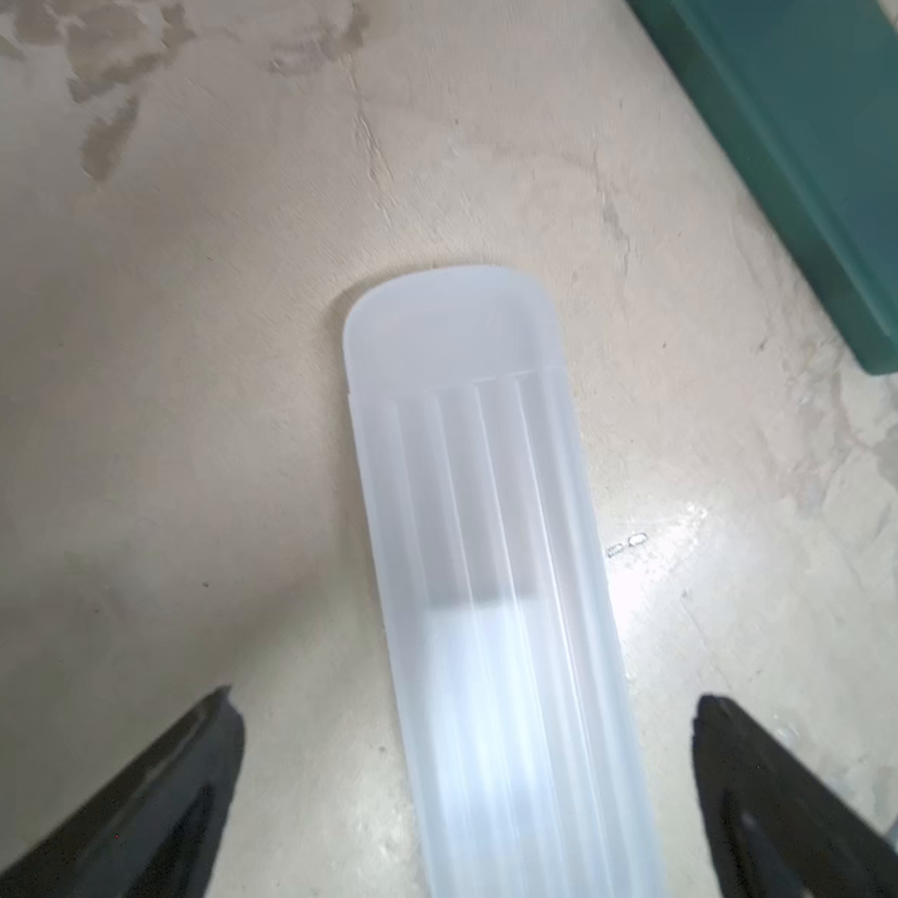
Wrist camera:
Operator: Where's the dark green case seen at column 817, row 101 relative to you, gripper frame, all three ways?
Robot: right 134 mm, up 109 mm and forward 165 mm
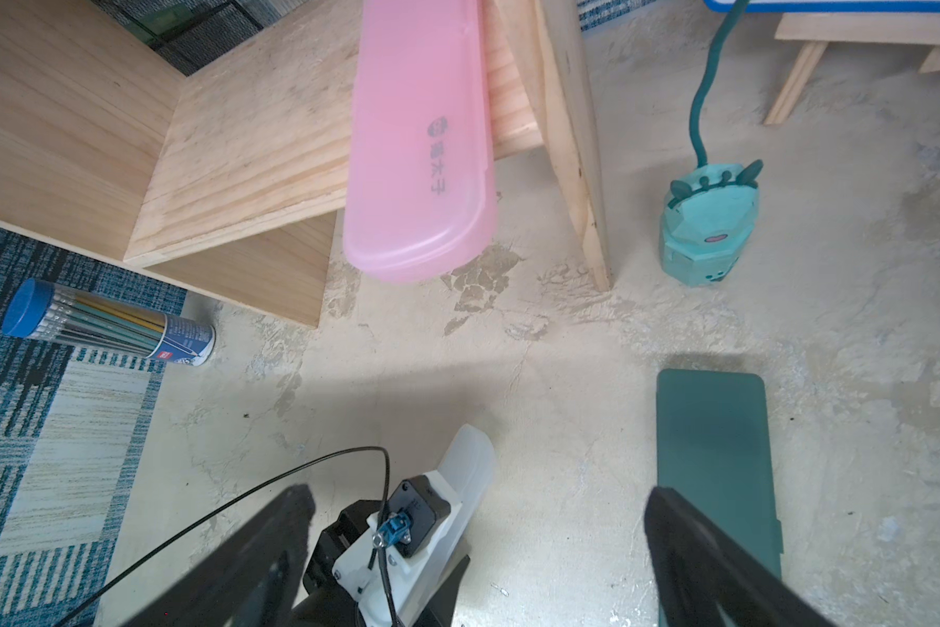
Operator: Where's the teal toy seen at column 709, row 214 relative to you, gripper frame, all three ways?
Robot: right 155 mm, up 34 mm and forward 179 mm
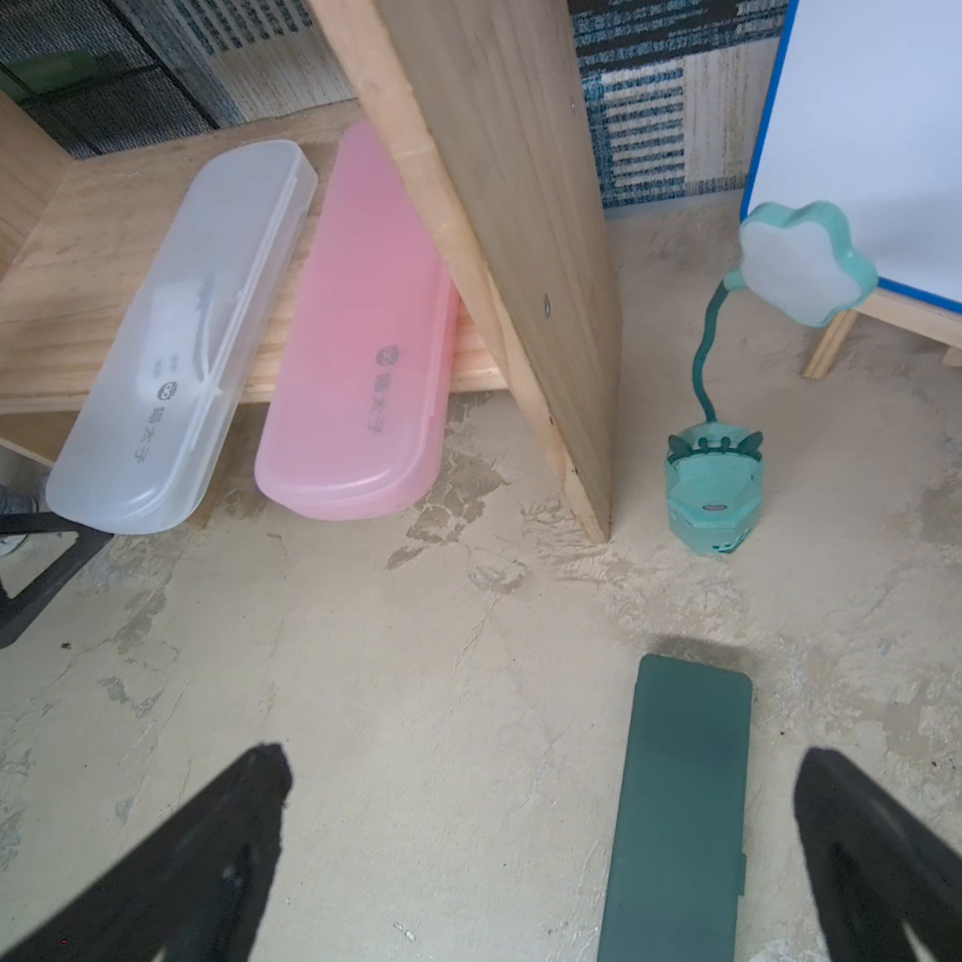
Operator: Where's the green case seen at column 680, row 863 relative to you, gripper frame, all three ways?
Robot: right 78 mm, down 230 mm and forward 120 mm
